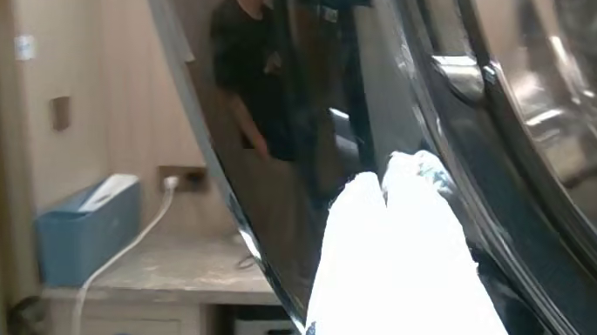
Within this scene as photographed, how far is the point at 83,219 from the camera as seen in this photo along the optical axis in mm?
1864

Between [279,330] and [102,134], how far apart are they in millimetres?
1211

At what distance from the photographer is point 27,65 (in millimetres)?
1828

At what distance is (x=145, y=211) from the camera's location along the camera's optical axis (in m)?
2.576

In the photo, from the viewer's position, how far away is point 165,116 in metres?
2.635

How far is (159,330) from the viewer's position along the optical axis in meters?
1.810

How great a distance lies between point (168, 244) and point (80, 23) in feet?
2.979

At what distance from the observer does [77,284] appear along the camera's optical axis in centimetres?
182.8

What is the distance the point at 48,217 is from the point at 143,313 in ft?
1.406

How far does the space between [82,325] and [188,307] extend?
0.351m

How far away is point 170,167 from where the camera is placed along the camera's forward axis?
2.656m

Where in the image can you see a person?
(244,37)

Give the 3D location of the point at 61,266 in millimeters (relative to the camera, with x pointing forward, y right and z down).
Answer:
(1824, -745, 315)

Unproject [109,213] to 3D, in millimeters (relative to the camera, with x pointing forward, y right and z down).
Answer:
(2119, -688, 171)

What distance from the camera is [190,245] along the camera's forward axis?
2269 millimetres
